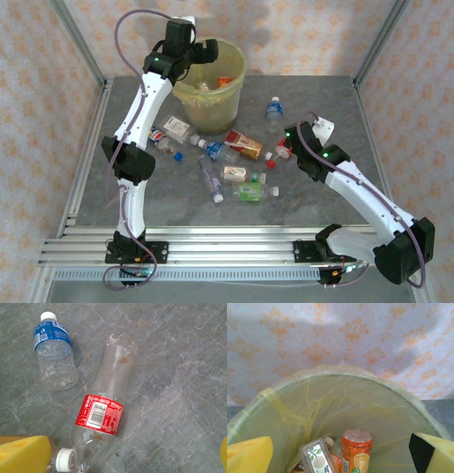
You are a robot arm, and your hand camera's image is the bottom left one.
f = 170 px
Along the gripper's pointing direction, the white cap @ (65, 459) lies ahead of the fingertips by 9 centimetres.
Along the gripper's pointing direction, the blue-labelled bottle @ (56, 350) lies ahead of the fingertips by 22 centimetres.
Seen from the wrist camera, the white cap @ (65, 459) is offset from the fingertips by 9 centimetres to the left.
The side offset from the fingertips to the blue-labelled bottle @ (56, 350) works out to 13 centimetres to the left.
